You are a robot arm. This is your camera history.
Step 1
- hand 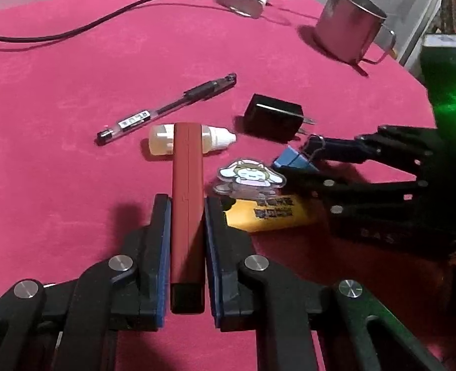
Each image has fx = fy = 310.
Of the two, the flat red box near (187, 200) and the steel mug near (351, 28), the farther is the steel mug.
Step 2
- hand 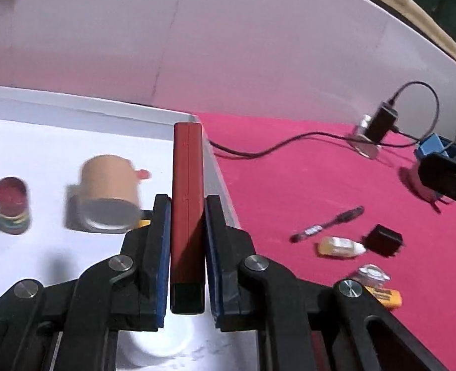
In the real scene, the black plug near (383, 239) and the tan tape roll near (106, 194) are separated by 12.6 in, point to point.
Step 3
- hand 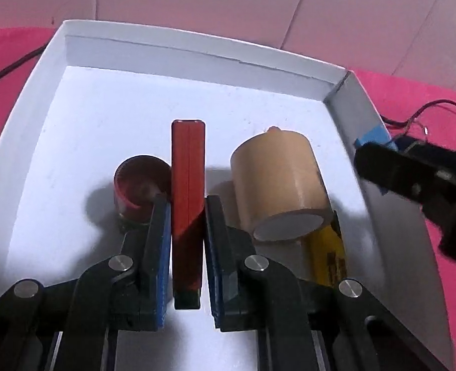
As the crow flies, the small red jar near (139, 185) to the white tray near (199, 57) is 5.2 in.
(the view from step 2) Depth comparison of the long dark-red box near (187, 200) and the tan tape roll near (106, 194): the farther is the tan tape roll.
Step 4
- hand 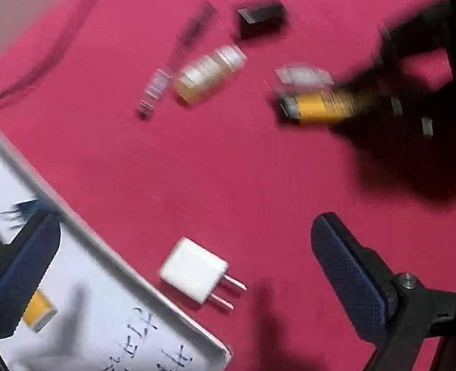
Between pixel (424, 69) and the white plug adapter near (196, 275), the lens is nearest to the white plug adapter near (196, 275).
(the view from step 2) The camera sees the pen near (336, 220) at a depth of 14.5 in.
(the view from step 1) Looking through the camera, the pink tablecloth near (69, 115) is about 7.7 in away.
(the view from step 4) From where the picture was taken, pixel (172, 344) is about 6.3 in away.
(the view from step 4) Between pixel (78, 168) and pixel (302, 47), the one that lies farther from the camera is pixel (302, 47).
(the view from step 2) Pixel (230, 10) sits 13.5 in from the camera.
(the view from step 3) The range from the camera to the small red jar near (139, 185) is 5.4 in.
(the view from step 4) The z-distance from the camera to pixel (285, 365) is 6.1 in.
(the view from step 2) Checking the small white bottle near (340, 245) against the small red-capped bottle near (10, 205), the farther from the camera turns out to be the small white bottle.
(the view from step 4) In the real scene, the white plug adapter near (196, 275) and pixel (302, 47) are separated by 8.3 in, point to point.
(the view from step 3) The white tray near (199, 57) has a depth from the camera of 8.8 in.
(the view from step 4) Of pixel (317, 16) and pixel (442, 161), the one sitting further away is pixel (317, 16).
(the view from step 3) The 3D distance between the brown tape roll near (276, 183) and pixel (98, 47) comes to 6.5 in.
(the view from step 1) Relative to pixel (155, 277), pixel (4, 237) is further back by 2.3 in.
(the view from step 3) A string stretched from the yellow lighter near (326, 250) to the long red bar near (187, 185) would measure 4.1 in.
